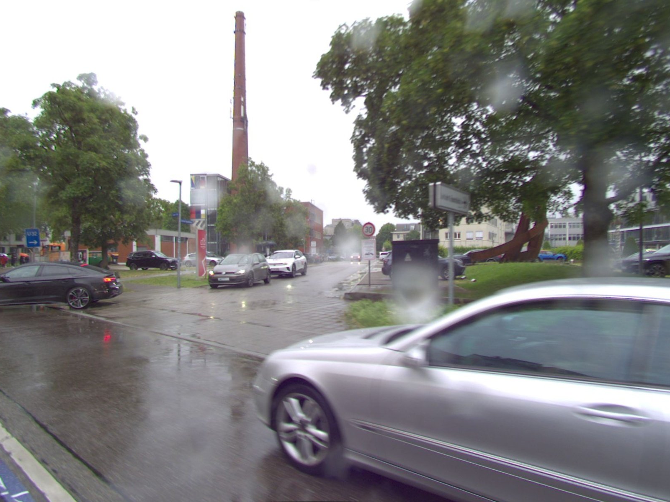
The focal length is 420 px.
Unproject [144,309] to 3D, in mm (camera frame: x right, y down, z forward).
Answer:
(-5676, 1681, 12191)

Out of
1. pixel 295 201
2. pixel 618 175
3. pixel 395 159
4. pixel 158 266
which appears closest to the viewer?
pixel 395 159

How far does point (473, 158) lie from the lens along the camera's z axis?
44.6 feet

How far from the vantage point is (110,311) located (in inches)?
459

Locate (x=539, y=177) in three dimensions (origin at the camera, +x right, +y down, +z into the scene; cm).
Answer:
(693, -244, 1451)

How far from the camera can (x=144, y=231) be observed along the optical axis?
1303 inches

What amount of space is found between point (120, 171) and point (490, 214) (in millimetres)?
14459

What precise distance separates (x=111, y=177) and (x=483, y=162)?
542 inches

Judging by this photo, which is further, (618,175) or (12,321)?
(618,175)

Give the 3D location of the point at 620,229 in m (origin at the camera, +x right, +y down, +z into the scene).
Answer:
(28.03, -2.09, 42.35)

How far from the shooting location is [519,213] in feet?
48.4

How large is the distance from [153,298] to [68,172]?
6837mm

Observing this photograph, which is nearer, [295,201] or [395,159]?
[395,159]

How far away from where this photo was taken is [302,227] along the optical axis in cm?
4250

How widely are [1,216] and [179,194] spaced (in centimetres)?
3093

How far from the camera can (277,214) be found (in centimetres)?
3544

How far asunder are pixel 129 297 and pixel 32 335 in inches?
291

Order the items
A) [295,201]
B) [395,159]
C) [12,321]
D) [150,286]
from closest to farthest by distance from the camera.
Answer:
[395,159] < [12,321] < [150,286] < [295,201]

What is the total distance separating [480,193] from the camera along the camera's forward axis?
13.0m

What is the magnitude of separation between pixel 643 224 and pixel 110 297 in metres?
19.2

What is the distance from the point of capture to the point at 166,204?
3197 cm

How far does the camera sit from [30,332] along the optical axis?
847 centimetres

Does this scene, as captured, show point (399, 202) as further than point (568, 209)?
No
